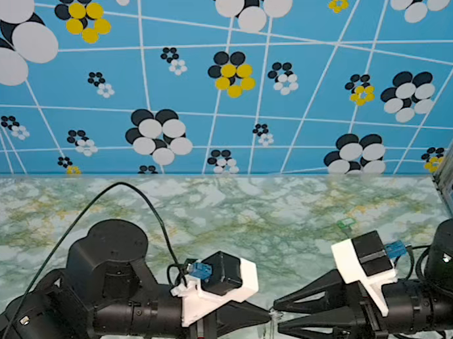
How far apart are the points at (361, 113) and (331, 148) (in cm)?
11.4
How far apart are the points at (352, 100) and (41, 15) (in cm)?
69.3
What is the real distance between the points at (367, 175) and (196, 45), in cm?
55.9
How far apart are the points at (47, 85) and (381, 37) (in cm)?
70.8
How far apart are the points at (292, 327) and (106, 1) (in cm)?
72.8
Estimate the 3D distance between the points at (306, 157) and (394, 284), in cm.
74.3
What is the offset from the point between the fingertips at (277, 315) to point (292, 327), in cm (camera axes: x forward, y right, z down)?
-1.7, 1.3, 0.9
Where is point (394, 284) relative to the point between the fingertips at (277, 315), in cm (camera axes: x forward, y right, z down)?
-1.9, 12.0, -3.7
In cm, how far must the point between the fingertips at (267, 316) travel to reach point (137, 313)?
15.2
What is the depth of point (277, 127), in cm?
115.2
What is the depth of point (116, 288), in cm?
44.3
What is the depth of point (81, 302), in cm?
43.7
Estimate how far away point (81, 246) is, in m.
0.432
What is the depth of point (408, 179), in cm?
122.3
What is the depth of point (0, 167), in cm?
124.2
